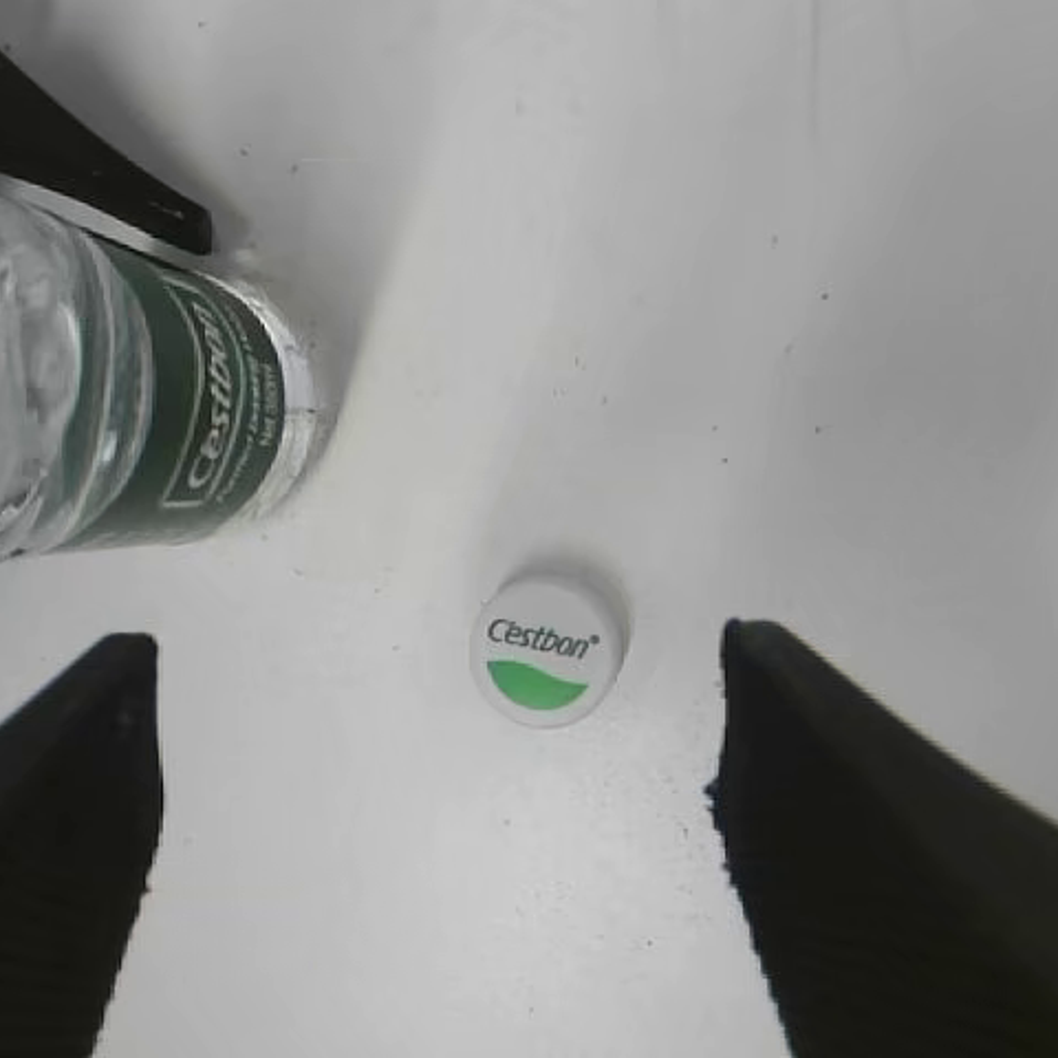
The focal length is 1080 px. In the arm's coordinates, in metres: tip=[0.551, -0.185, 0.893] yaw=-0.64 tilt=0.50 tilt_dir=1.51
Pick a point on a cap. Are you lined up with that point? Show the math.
Cap: at (554, 644)
Spot straight below the gripper: (580, 600)
Offset right in the image ≈ -0.005 m
Offset up in the image ≈ -0.009 m
Image right, in the arm's axes = (cos(yaw), sin(yaw)) = (cos(-0.64), sin(-0.64)) = (0.802, -0.597)
Image up, in the arm's axes = (-sin(yaw), cos(yaw)) = (0.597, 0.802)
Move = offset right × image right + offset up × image up = -0.005 × (0.802, -0.597) + (-0.009) × (0.597, 0.802) = (-0.009, -0.004) m
Target = tip + move = (0.551, -0.185) + (-0.009, -0.004) = (0.542, -0.189) m
Length of the move = √((-0.009)² + (-0.004)²) = 0.010 m
Lined up (within 0.02 m)? 0.010 < 0.02, so yes
